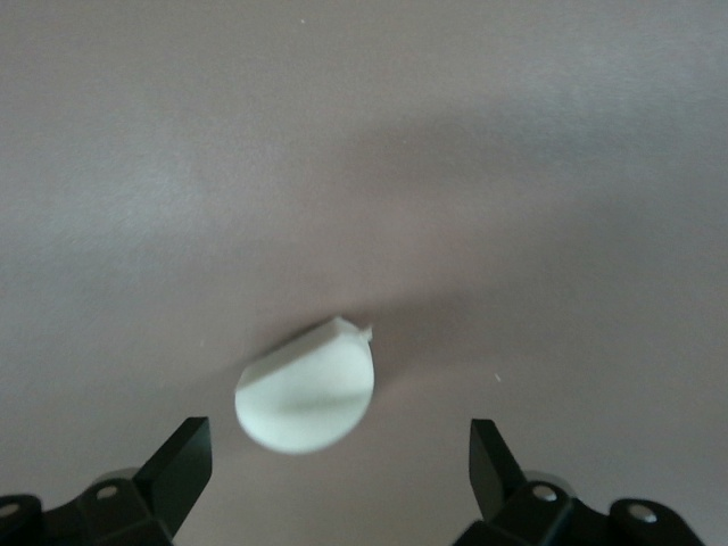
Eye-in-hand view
**Question:** How far should the jaws open to grab the bun?
**Answer:** 66 mm

**Question:** How far away does the bun sit from the point where this was shot?
**Answer:** 198 mm

